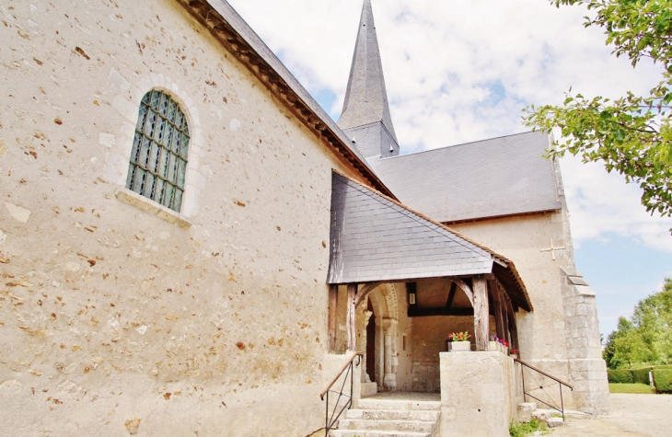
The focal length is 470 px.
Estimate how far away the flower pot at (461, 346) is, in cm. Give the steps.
Edges: (449, 346), (470, 346)
Actual size ≈ 31.1 cm
Size in pixels = 470 − 449 = 21 px
Depth = focal length × actual size / size in pixels = 470 × 31.1 / 21 = 696.0 cm
